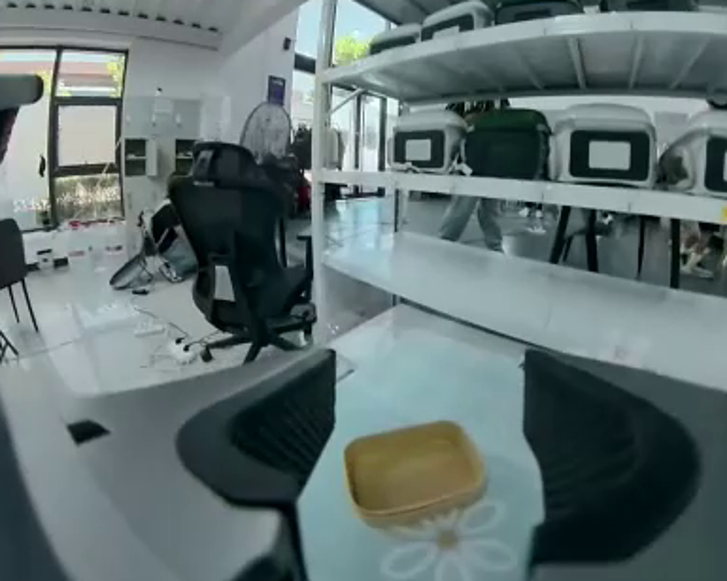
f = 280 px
Which has the larger distance to the camera, the spot at (x=586, y=146) or the spot at (x=474, y=78)?
The spot at (x=474, y=78)
Estimate the distance from the camera to the spot at (x=338, y=306). In cm, please.
216.6 cm
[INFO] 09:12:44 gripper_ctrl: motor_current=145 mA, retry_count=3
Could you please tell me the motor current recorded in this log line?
145 mA
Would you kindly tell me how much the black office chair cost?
I'm sorry, but the photo doesn't show what the chair cost.
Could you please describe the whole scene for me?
The view looks past two dark gripper fingers toward a shallow yellowish-tan tray on a pale blue surface with a white flower design. Behind it is a bright room with a black office chair, a standing fan and large windows. On the right, white metal shelves hold several bulky cases, and a person's legs can be seen beyond them.
Distance of the container near (x=416, y=470) from camera < 20 cm?
No
Figure out whether the spot at (x=642, y=83) or the spot at (x=665, y=212) is nearer the camera.
The spot at (x=665, y=212)
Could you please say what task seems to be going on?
Possibly picking up or placing a small tray.
